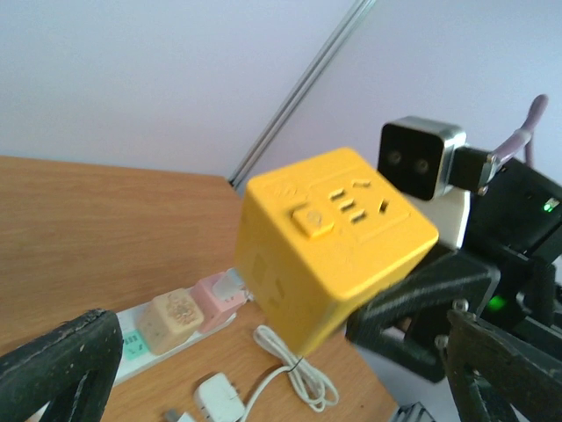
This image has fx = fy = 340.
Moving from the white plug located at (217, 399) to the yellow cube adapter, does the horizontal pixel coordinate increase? Yes.
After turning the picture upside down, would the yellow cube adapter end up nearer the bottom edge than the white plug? Yes.
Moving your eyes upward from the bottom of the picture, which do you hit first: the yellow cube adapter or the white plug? The white plug.
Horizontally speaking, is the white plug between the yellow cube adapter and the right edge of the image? No.
